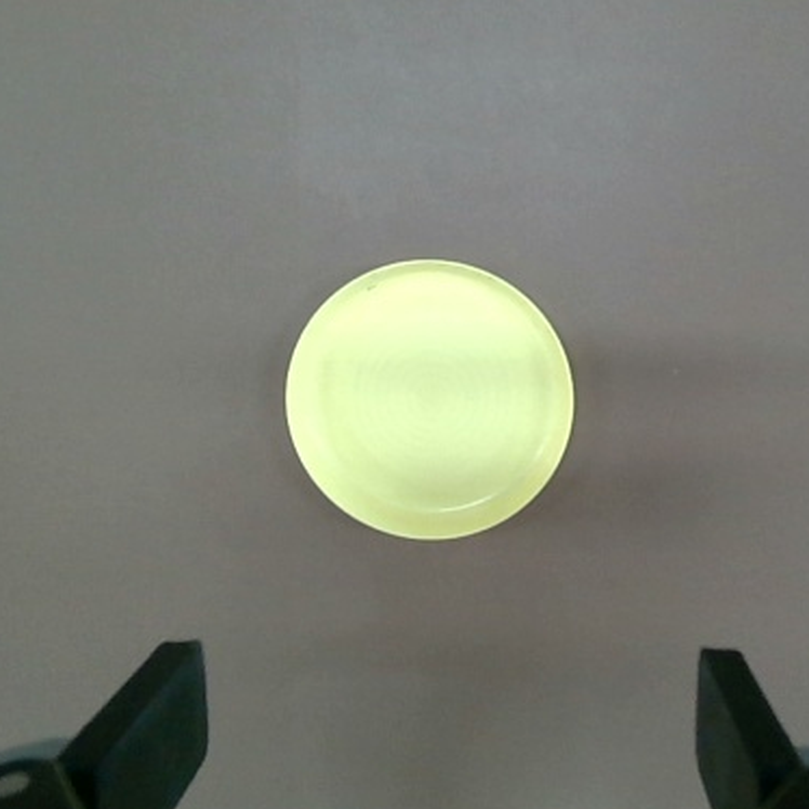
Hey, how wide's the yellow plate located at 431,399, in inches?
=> Roughly 7.4in.
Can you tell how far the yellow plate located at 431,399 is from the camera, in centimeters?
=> It's about 55.8cm away.
